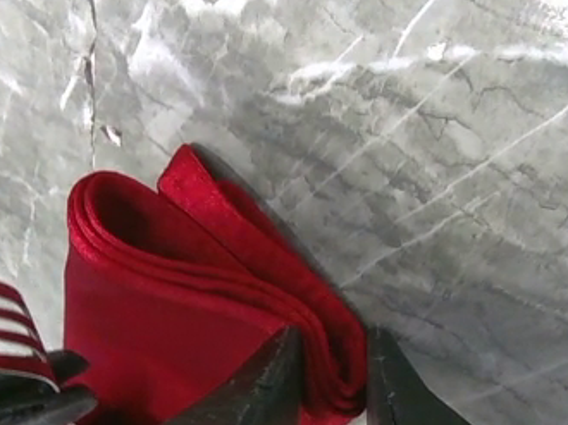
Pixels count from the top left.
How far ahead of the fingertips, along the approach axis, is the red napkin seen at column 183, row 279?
12 millimetres.
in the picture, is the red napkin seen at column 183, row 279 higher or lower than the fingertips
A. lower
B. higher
B. higher
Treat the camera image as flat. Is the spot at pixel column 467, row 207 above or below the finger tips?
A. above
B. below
A. above
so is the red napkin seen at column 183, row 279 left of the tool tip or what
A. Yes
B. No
A. Yes
